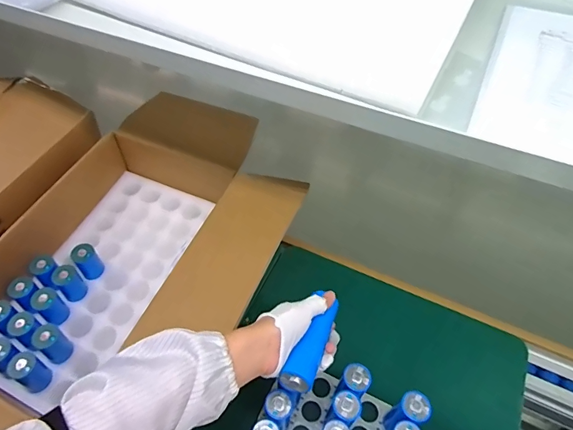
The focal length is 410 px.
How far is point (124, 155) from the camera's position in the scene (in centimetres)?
85.9

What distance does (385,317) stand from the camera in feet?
2.637

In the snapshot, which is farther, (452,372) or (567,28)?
(452,372)

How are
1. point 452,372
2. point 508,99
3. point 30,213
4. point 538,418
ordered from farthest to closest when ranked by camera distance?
point 538,418 → point 452,372 → point 30,213 → point 508,99

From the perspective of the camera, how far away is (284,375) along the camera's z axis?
1.571 ft

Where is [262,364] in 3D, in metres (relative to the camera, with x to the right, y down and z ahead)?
(-0.028, 0.171, 0.469)

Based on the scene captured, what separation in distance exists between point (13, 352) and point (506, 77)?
720 mm

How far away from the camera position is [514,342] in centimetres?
79.8

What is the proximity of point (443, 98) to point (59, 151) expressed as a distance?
0.706 meters

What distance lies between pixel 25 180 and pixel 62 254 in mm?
153

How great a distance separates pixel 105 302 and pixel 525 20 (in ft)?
2.350

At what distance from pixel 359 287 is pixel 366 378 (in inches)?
9.45

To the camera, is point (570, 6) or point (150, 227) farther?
point (150, 227)

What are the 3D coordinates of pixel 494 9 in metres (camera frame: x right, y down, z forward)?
(0.214, -0.213, 0.444)

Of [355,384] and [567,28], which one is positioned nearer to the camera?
[567,28]

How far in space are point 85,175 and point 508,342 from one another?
860mm

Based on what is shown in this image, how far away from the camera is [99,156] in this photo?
2.602ft

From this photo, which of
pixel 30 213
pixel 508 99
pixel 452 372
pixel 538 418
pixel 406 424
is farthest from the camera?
pixel 538 418

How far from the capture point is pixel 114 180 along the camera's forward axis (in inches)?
33.41

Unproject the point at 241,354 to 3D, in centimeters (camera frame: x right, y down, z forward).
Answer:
(-5.1, 15.6, 45.7)

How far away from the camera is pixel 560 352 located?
3.114 ft

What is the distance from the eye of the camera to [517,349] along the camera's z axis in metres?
0.796

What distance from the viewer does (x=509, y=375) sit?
762 mm
